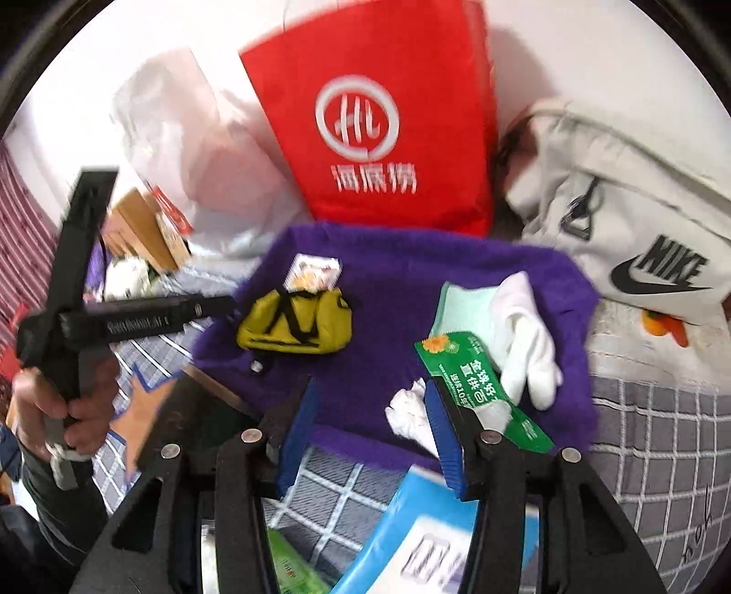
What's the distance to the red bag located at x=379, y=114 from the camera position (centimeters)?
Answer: about 20.1 cm
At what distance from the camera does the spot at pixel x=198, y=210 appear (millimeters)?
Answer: about 282 mm
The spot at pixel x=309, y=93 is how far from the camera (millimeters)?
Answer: about 202 mm
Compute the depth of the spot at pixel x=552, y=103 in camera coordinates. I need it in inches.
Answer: about 5.9 in
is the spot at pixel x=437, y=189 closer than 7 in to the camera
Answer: no
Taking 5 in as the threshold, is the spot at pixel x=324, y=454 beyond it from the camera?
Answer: yes
